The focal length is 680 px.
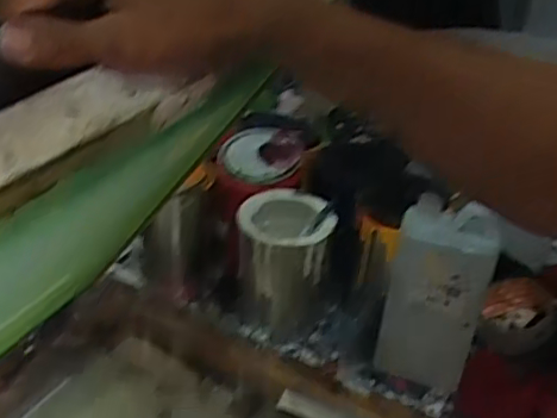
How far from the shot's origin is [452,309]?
694 millimetres

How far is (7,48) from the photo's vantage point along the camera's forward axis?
296 millimetres

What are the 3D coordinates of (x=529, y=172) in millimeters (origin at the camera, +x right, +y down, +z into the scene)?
(305, -45, 858)

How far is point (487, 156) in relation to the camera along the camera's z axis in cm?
82.2

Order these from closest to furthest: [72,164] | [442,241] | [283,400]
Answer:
[72,164] < [442,241] < [283,400]

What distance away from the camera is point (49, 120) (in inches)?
11.10

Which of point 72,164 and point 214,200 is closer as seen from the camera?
point 72,164

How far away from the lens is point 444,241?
2.157 ft

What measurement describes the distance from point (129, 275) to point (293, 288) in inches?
8.87

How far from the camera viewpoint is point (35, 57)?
299mm

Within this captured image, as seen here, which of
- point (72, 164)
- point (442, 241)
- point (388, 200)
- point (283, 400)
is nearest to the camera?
point (72, 164)

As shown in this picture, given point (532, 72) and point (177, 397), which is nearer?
point (177, 397)

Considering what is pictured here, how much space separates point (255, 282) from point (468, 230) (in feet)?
0.783

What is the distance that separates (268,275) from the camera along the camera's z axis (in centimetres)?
75.4

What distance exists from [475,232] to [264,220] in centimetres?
24.8

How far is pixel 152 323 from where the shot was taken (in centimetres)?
78.8

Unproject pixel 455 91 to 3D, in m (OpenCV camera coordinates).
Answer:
(0.196, -0.131, 0.777)

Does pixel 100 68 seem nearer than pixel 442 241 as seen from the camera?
Yes

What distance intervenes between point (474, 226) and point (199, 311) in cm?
33.3

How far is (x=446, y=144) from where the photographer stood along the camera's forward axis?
0.804 meters

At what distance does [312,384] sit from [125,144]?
47.5 cm

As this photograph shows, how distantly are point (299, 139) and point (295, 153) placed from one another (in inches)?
0.68

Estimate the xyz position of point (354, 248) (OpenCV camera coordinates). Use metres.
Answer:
(0.091, 0.048, 0.834)
